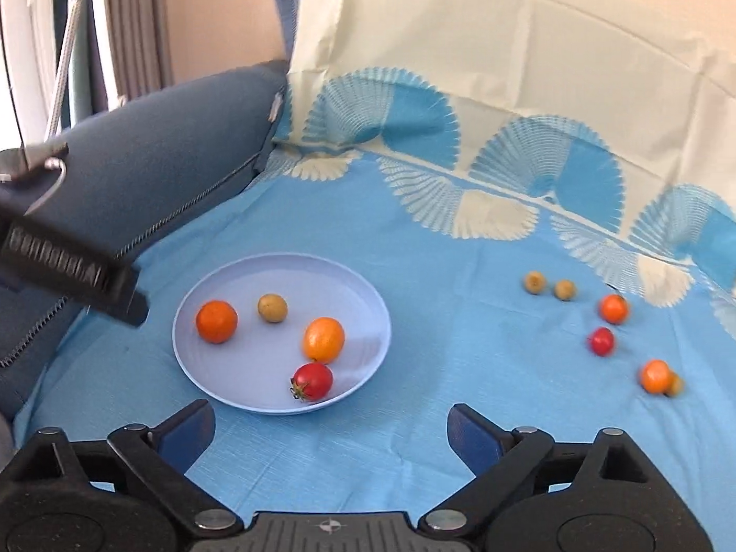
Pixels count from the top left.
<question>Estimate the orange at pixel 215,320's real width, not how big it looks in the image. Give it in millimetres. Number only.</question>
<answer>38</answer>
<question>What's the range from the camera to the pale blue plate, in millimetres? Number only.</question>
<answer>322</answer>
